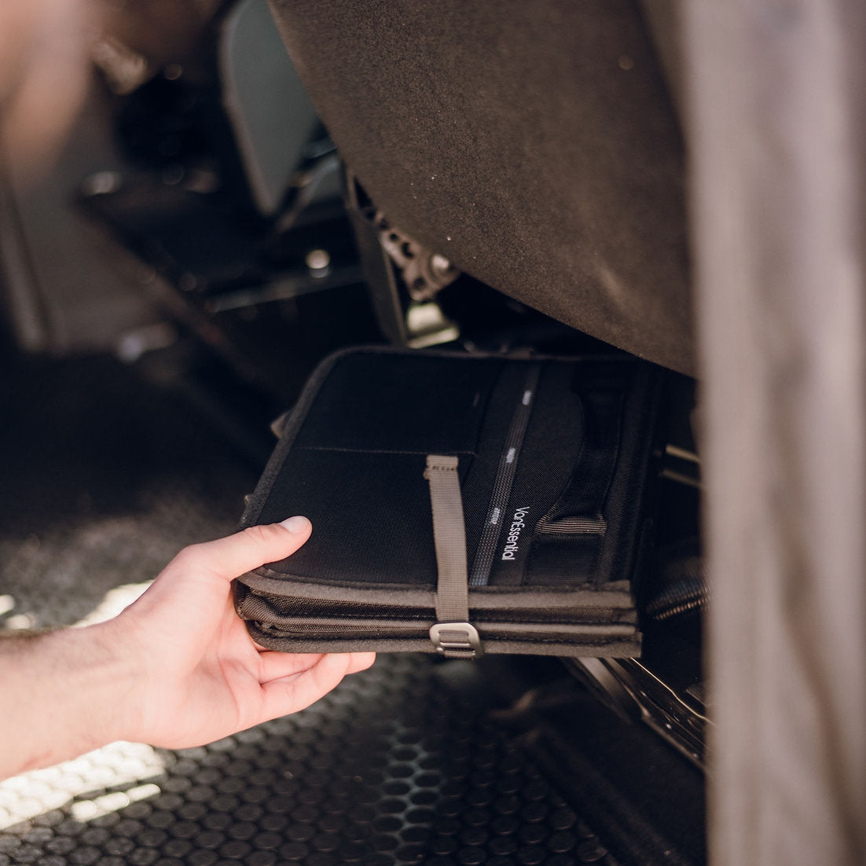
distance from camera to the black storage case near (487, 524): 0.756 m
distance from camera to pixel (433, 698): 0.933 m
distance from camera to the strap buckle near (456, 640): 0.719 m
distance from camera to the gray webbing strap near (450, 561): 0.722 m
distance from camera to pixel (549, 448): 0.814 m
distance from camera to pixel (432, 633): 0.720 m
